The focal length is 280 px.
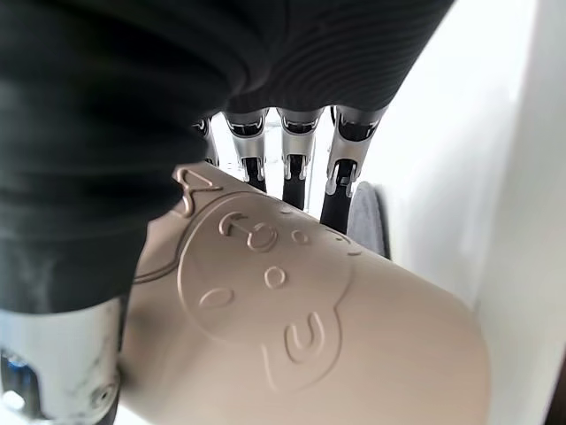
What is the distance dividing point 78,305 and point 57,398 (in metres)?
0.024

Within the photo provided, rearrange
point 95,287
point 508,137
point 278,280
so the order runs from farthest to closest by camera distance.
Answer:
1. point 508,137
2. point 278,280
3. point 95,287

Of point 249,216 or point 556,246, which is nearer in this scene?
point 249,216

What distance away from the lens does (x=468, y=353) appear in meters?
0.080

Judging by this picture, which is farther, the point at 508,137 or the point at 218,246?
the point at 508,137

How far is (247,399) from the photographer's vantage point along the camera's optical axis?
2.80 inches

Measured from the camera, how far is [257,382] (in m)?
0.072

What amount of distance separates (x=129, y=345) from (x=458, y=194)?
0.149 m

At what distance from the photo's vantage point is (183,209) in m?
0.091

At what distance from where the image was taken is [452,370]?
76 mm

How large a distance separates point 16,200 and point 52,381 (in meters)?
0.040

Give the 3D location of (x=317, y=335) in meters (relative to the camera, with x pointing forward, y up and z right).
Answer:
(0.078, -0.030, 0.014)

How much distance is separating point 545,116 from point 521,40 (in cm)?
3.5

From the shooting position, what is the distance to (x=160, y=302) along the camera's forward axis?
0.080 metres

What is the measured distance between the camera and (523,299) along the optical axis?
142mm

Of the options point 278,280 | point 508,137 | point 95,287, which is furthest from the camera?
point 508,137

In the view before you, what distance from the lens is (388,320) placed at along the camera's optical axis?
0.271 ft

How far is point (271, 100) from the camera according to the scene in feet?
0.268

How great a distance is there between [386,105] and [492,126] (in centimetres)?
7.0

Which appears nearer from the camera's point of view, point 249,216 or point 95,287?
point 95,287

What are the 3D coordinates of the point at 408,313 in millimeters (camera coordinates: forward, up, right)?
(84, -26, 43)

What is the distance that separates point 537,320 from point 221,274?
6.77 inches

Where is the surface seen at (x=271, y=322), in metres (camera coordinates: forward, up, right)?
(0.078, -0.027, 0.001)
